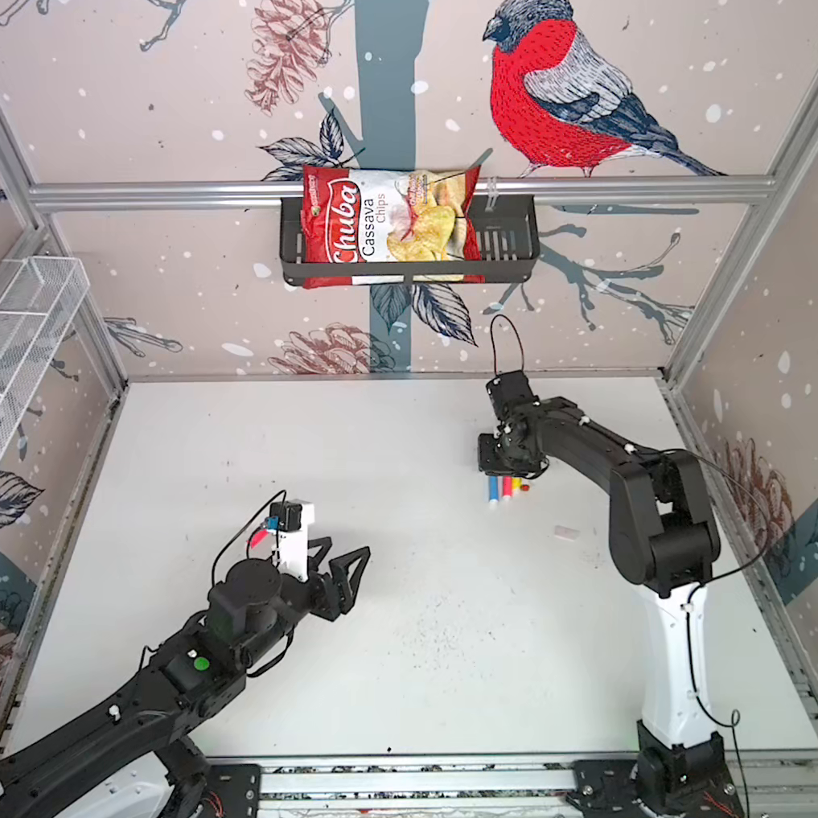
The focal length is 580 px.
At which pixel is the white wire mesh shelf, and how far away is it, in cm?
(5, 348), 84.7 cm
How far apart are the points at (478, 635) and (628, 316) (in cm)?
70.4
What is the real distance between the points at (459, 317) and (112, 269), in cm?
67.2
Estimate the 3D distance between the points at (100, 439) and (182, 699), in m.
0.78
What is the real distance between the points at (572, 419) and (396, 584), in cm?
39.0
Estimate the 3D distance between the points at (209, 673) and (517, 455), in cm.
53.2
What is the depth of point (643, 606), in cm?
62.4
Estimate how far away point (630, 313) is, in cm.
116.7
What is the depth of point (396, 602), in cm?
92.5
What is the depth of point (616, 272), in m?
1.10
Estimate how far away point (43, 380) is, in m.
0.81
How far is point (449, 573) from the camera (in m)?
0.95
